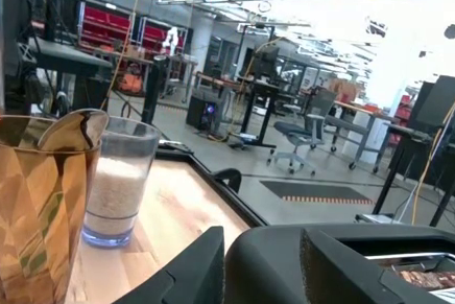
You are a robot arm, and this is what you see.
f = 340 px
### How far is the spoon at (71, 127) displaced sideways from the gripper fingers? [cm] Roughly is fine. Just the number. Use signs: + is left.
+13

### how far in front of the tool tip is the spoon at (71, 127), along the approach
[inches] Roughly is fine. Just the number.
6

